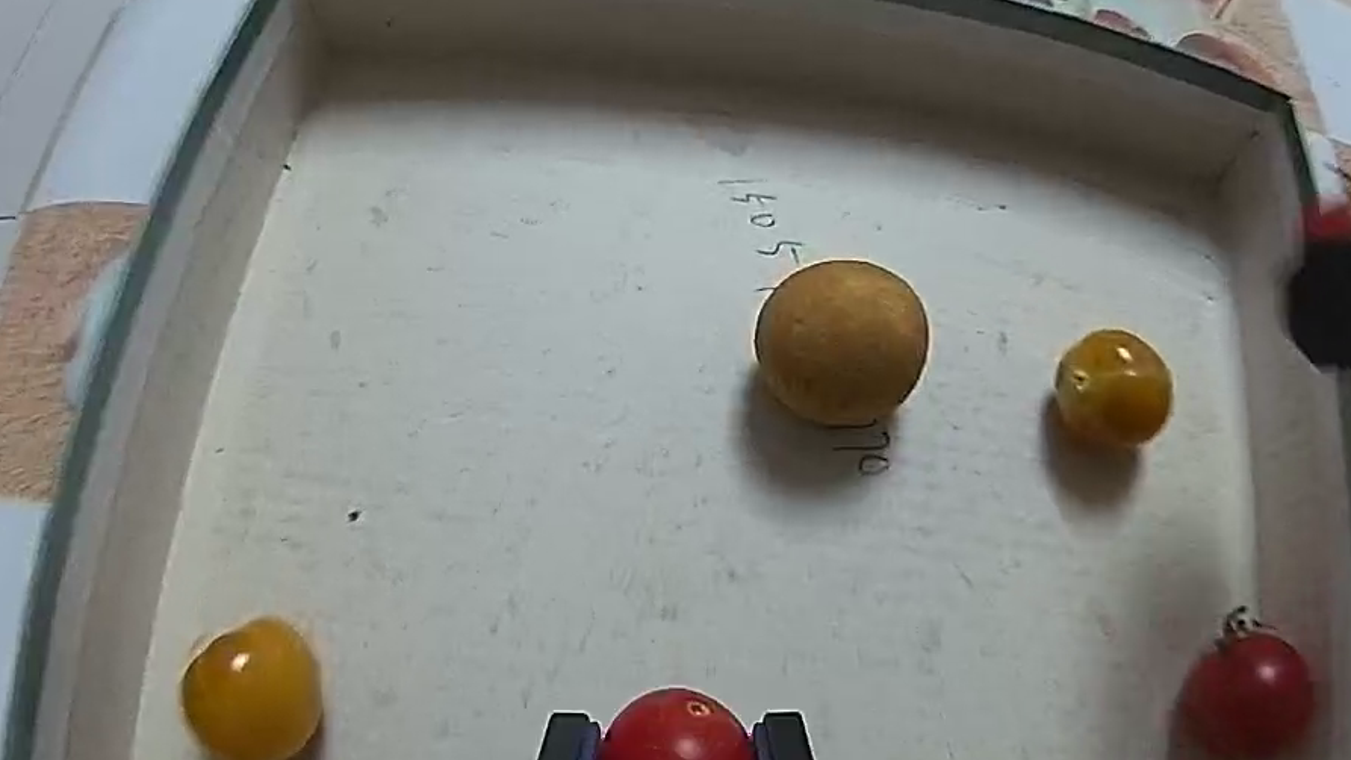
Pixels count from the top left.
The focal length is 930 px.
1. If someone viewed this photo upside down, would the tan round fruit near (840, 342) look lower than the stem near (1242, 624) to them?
yes
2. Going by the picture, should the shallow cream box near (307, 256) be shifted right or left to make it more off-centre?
left
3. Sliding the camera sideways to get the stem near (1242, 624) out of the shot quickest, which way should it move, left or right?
left
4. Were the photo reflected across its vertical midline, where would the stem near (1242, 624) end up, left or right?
left
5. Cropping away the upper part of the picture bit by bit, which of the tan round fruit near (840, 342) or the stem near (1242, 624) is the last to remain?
the stem
